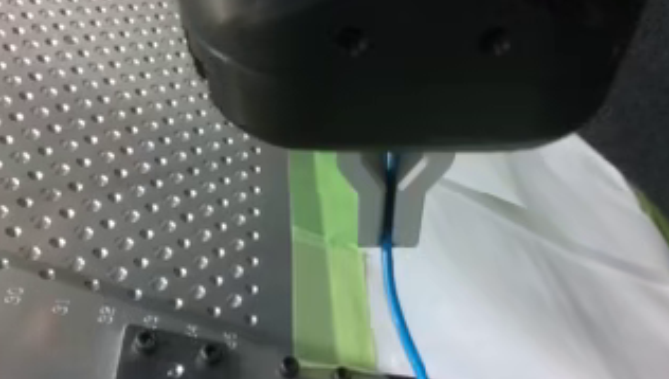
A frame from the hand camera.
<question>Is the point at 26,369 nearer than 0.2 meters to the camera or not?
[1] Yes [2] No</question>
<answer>[2] No</answer>
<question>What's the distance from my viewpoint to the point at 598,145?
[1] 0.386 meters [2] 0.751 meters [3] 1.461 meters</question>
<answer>[2] 0.751 meters</answer>
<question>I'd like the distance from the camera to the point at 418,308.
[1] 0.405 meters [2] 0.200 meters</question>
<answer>[1] 0.405 meters</answer>
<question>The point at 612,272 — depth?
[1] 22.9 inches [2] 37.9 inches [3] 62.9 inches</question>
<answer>[1] 22.9 inches</answer>
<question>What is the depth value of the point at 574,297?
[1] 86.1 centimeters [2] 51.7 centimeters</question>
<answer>[2] 51.7 centimeters</answer>
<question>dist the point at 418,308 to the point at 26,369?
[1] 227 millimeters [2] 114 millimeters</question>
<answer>[1] 227 millimeters</answer>
